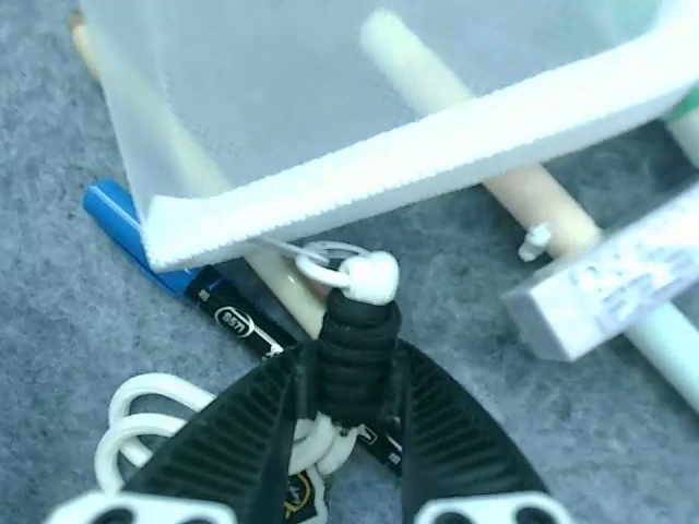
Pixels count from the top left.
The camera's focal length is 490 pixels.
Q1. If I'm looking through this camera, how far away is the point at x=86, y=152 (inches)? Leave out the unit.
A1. 5.8

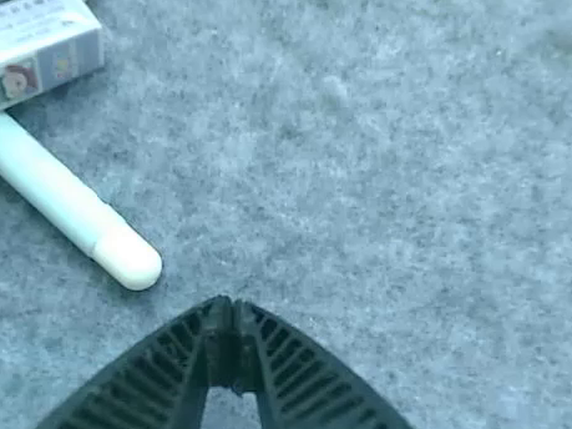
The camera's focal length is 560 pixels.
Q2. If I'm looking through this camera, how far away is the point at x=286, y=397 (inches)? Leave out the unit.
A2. 3.8

